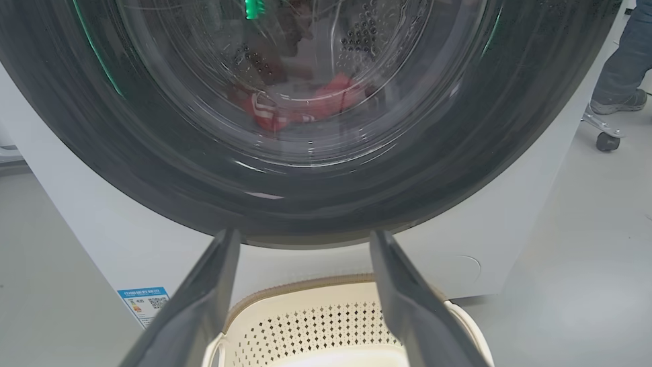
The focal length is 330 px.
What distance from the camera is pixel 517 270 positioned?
619 millimetres

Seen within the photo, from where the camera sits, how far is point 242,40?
335 mm

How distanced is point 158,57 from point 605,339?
2.363 feet

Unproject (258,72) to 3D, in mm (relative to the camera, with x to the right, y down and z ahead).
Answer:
(-74, -119, 358)

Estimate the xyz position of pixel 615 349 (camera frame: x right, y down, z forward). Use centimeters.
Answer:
(44.5, 25.4, 48.3)

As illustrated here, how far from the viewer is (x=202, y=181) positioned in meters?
0.312

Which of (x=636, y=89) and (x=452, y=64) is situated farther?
(x=636, y=89)

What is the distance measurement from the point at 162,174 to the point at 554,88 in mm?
355

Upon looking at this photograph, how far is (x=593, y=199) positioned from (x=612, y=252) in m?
0.183

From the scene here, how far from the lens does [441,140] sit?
0.321 meters

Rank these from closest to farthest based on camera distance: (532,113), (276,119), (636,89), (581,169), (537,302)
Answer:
1. (532,113)
2. (276,119)
3. (537,302)
4. (581,169)
5. (636,89)

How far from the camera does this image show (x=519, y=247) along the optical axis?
47.4cm

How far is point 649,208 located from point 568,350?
509 mm

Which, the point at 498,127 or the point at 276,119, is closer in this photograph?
the point at 498,127

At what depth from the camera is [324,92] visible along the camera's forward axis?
0.383 m

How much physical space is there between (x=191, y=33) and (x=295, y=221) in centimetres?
20.6

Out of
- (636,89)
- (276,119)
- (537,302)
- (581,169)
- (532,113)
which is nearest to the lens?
(532,113)

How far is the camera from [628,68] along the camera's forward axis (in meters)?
1.070

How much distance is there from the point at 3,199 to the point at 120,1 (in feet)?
3.305

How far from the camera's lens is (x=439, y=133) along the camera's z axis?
0.320 meters

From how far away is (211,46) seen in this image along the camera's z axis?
0.323 meters

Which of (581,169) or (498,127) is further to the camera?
(581,169)

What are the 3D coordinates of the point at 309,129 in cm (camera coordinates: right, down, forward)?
(-2.0, -6.0, 37.9)
